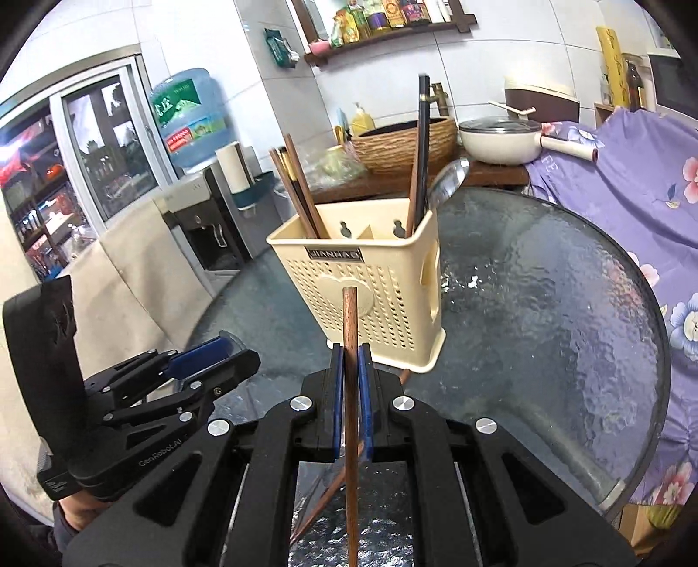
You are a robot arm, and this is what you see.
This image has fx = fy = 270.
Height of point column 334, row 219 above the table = 14 centimeters
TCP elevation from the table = 14 centimeters
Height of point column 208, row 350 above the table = 13 centimeters
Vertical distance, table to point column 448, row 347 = 0 centimeters
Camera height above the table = 24 centimeters
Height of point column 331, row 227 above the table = 13 centimeters
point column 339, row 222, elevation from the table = 14 centimeters
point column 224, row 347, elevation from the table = 12 centimeters
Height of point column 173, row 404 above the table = 16 centimeters
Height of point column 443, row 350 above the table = 0 centimeters
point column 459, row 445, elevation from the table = 16 centimeters
